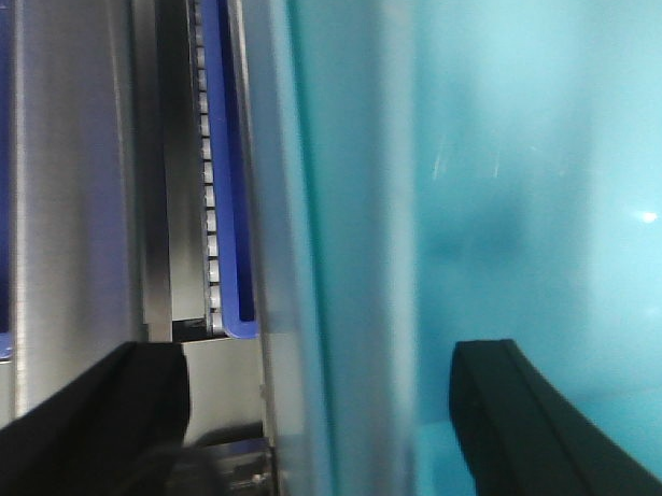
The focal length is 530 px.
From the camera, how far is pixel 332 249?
97mm

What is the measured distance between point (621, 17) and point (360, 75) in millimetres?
161

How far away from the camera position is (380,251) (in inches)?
3.09

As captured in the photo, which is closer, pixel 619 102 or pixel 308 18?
pixel 308 18

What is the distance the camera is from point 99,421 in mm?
88

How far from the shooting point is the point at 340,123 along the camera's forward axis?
0.293 feet

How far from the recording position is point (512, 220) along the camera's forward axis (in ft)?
0.65

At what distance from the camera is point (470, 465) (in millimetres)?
100

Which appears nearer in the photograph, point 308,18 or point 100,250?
point 308,18

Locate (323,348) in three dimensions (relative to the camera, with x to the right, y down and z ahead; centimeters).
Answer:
(-0.1, 1.9, 10.2)

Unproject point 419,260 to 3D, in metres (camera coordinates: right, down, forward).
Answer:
(0.032, 0.005, 0.192)

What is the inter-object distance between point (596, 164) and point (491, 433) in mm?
150

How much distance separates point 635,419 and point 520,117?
123 mm

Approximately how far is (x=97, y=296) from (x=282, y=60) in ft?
0.37

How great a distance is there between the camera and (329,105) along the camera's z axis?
93 mm

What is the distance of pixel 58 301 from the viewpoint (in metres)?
0.17
